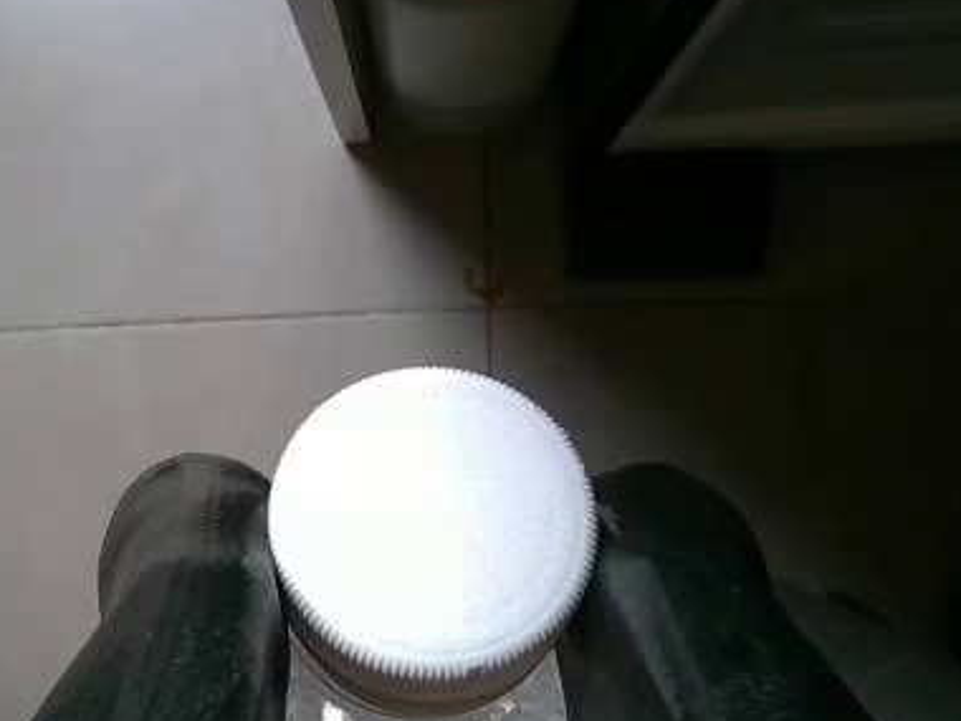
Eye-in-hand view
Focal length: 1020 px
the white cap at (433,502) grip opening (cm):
2.6
